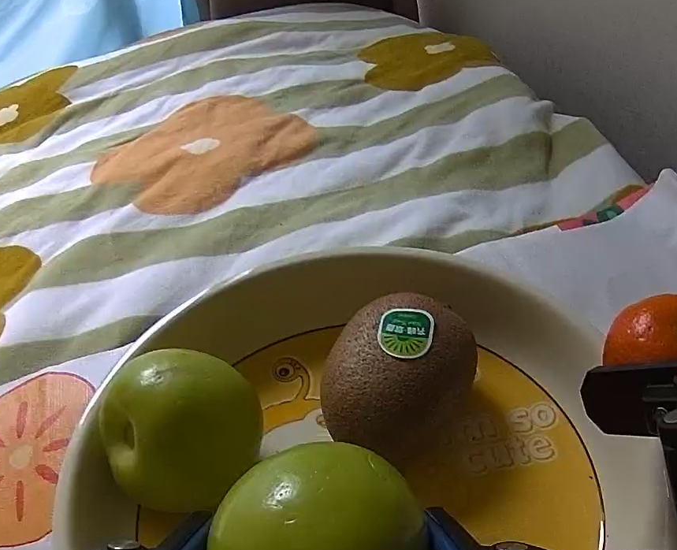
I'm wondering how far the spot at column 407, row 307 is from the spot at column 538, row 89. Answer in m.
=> I get 0.98 metres.
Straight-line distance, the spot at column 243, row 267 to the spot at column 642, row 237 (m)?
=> That's roughly 0.38 metres.
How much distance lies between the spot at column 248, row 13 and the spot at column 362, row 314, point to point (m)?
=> I get 1.25 metres.
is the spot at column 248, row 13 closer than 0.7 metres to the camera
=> no
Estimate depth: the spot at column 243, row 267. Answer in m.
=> Looks like 0.57 metres.
